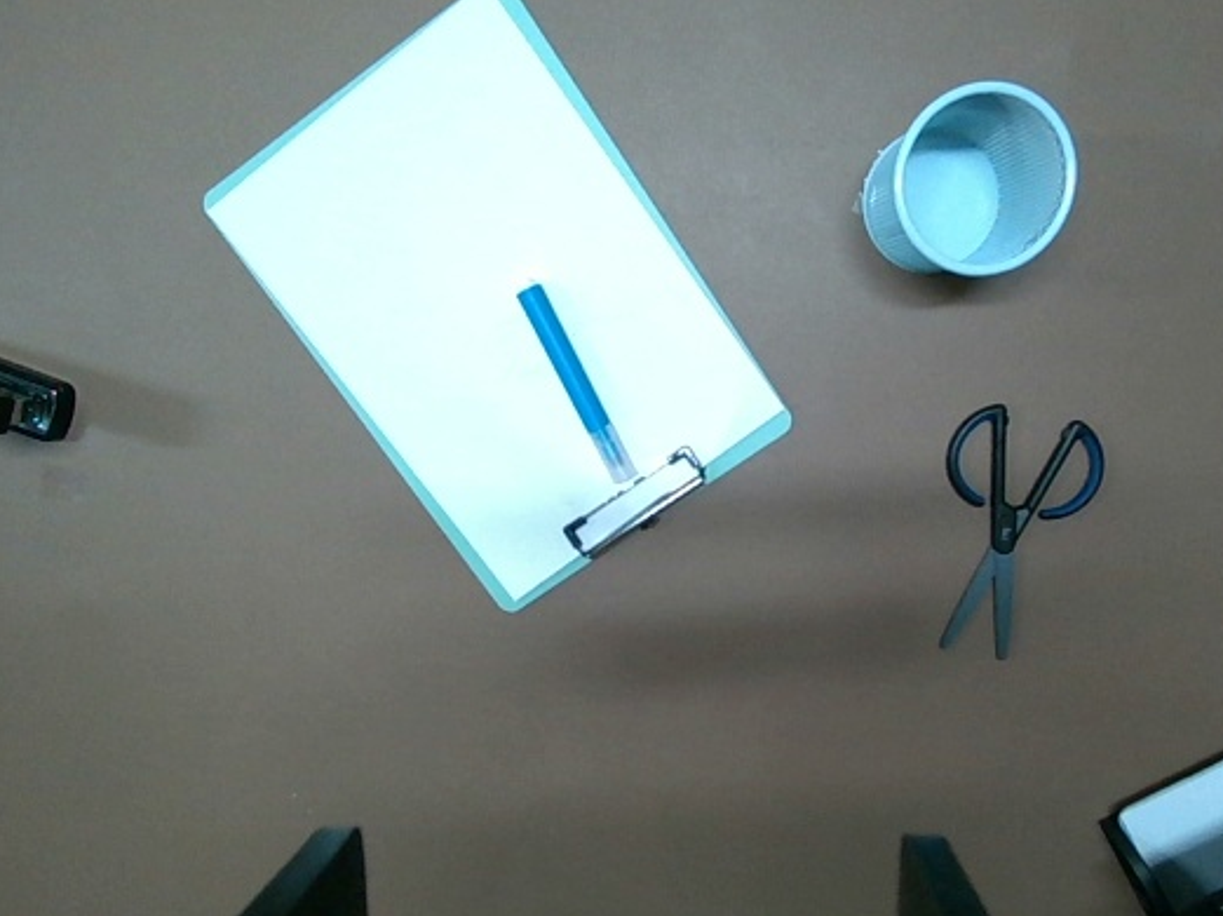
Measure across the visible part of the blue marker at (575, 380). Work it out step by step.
Actual size ~ 12.9 cm
Edge pixels: (527, 289), (628, 481)
Size in the image = sqrt((628 - 527)**2 + (481 - 289)**2) = 217 px
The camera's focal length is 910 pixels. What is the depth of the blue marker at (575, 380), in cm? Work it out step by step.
Depth = focal length * actual size / size in the image = 910 * 12.9 / 217 = 54.1 cm
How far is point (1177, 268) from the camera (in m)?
0.543
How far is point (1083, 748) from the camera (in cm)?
60.9
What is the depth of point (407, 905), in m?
0.634
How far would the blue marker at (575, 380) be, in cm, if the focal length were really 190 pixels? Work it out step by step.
Depth = focal length * actual size / size in the image = 190 * 12.9 / 217 = 11.3 cm
